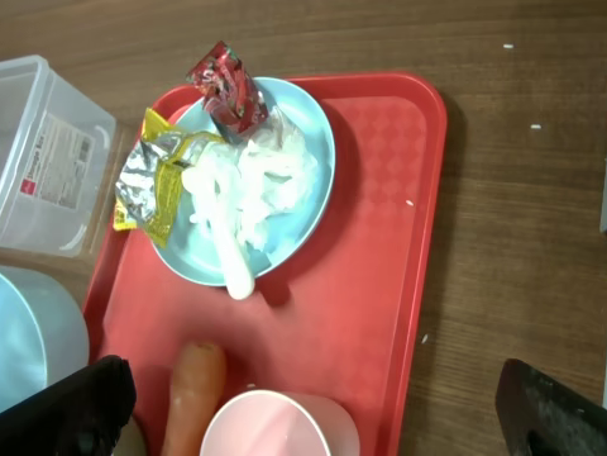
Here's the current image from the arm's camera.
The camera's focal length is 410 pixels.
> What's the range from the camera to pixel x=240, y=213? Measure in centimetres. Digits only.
34.3
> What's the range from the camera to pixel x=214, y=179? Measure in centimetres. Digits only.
34.4
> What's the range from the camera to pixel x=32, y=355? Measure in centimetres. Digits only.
29.9
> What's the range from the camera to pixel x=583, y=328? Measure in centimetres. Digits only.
23.5
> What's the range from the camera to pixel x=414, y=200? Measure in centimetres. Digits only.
29.4
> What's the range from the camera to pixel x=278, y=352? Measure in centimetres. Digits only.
30.5
